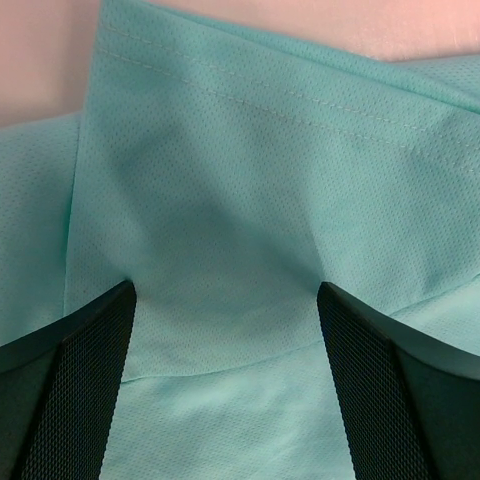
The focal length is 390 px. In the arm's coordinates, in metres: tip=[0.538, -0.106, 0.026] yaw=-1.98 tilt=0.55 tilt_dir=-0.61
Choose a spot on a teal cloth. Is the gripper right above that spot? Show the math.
Teal cloth: at (238, 167)
Going straight down, the gripper lands at: (225, 290)
Gap right in the image: about 0.005 m
Gap up in the image: about 0.046 m
Image right, in the arm's axes = (cos(yaw), sin(yaw)) = (cos(-1.98), sin(-1.98)) = (-0.398, -0.917)
Image up, in the arm's axes = (-sin(yaw), cos(yaw)) = (0.917, -0.398)
Move = gap right * image right + gap up * image up = 0.005 * (-0.398, -0.917) + 0.046 * (0.917, -0.398) = (0.040, -0.023) m
New position = tip + move = (0.538, -0.106) + (0.040, -0.023) = (0.578, -0.129) m
Distance to move = sqrt(0.040^2 + (-0.023)^2) = 0.046 m
Lined up (within 0.02 m)? 0.046 >= 0.02, so no
